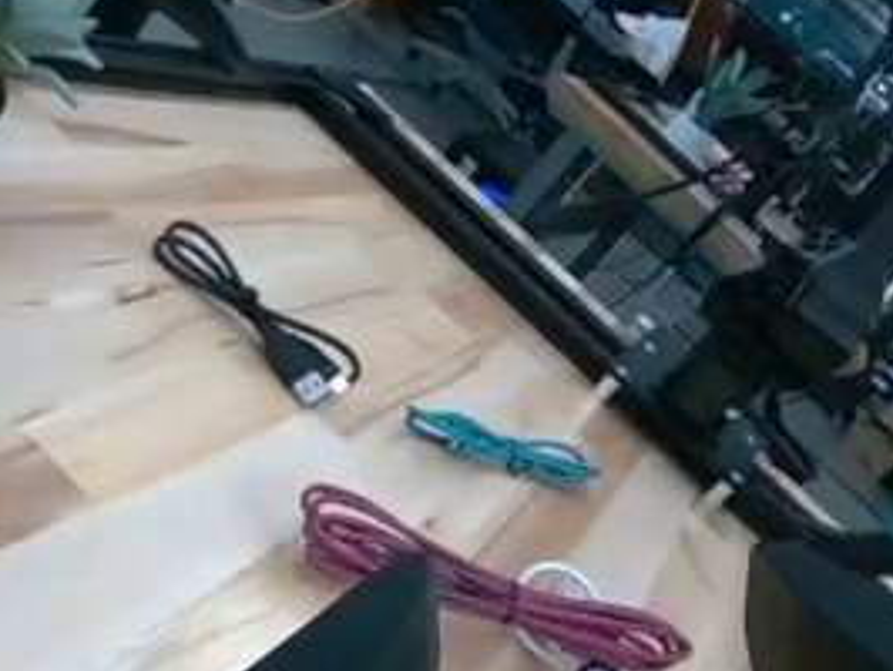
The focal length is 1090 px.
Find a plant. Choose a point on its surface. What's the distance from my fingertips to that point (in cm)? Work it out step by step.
Where the fingertips would meet: at (592, 596), depth: about 11.0 cm
Plant: at (730, 98), depth: about 223.7 cm
Forward = object depth - fingertip depth = 223.7 - 11.0 = 212.7 cm
Right of the fingertips: about 48.2 cm
Down from the fingertips: about -65.3 cm
Straight-line distance = sqrt(forward^2 + right^2 + down^2) = sqrt(212.7^2 + 48.2^2 + (-65.3)^2) = 227.7 cm
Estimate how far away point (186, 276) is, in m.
0.492
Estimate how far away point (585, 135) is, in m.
2.015
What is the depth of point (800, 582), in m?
0.094
